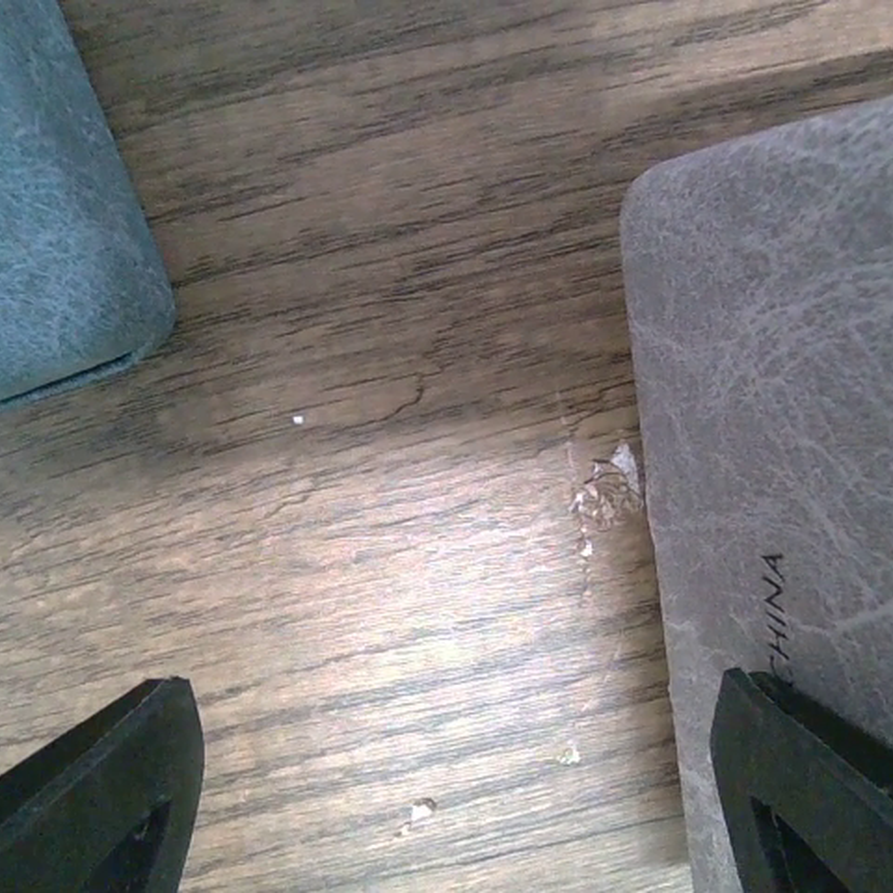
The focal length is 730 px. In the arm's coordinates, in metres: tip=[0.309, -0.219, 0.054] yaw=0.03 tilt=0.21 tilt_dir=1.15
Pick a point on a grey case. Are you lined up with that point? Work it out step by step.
Grey case: pixel (832, 270)
Where the gripper would land: (436, 574)
Error right in the image: about 0.039 m
Error up in the image: about 0.056 m
Image right, in the arm's axes = (cos(yaw), sin(yaw)) = (cos(0.03), sin(0.03)) = (1.000, 0.030)
Image up, in the arm's axes = (-sin(yaw), cos(yaw)) = (-0.030, 1.000)
Move = error right * image right + error up * image up = 0.039 * (1.000, 0.030) + 0.056 * (-0.030, 1.000) = (0.037, 0.057) m
New position = tip + move = (0.309, -0.219) + (0.037, 0.057) = (0.346, -0.162) m
Length of the move = sqrt(0.037^2 + 0.057^2) = 0.068 m
Lined up (within 0.02 m)? 0.068 >= 0.02, so no
